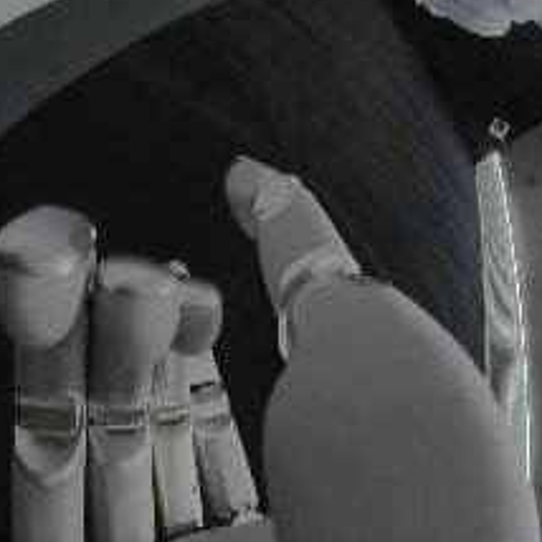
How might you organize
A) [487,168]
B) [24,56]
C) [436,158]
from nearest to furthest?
[24,56] → [436,158] → [487,168]

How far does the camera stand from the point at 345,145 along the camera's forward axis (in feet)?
4.262

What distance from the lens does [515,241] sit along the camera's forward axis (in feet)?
6.691

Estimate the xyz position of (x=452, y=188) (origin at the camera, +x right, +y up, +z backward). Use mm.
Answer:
(1182, 455, -2066)

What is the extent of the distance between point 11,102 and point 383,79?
198.3 cm

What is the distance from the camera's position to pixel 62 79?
0.308 metres

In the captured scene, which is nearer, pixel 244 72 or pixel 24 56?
pixel 24 56

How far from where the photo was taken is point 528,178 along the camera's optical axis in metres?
2.298

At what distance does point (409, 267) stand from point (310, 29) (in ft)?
3.149

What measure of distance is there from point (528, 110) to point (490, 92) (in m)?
0.388

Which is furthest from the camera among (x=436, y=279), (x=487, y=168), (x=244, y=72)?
(x=487, y=168)

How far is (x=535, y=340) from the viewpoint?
60.56 inches

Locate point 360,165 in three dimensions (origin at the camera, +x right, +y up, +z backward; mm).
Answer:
(356, 339, -1327)

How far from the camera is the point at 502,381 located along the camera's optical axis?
1.502 m

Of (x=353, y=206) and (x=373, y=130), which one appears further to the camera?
(x=373, y=130)

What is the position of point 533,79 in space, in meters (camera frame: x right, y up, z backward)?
(2.281, 1.410, -2.368)

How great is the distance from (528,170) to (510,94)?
64.1 centimetres

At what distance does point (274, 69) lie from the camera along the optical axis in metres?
1.151

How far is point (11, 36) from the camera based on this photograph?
0.201 metres

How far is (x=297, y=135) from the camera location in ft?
3.650

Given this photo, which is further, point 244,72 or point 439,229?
point 439,229

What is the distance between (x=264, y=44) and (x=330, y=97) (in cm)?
33.0

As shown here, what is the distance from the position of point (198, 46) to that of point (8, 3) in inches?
34.06
